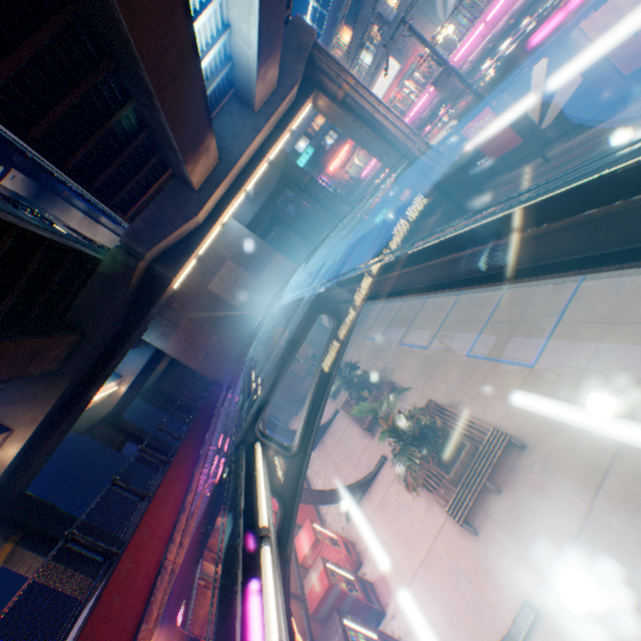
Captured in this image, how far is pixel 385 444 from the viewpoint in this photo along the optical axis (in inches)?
547

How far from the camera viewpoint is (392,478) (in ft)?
40.1

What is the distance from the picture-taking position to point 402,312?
2086 centimetres

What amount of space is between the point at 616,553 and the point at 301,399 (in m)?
22.4

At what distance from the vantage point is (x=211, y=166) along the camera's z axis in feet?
55.0

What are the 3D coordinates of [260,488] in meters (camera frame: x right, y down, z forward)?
(-0.68, 1.90, 3.64)

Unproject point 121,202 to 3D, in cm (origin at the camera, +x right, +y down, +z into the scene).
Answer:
(-921, -545, 1485)

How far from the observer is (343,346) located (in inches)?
212

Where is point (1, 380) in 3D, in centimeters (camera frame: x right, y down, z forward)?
(-1172, 219, 1177)

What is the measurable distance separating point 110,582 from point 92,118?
12.8 m

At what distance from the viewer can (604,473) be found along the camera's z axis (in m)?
6.72

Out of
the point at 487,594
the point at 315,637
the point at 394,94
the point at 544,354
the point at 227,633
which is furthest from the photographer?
the point at 394,94

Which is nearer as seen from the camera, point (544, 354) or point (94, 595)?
point (544, 354)

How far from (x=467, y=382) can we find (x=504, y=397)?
1847 millimetres

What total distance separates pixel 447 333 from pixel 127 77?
15138mm

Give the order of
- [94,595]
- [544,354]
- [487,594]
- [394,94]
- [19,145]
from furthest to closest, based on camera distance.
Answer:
[394,94] → [94,595] → [19,145] → [544,354] → [487,594]

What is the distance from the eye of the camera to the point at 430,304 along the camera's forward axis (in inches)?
714

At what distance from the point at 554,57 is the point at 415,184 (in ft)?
45.6

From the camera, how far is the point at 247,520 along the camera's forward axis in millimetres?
3428

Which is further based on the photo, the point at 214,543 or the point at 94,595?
the point at 94,595

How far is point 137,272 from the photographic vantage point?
1656 cm

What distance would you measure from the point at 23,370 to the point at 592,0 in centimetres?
1812

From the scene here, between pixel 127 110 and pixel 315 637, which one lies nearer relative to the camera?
pixel 315 637
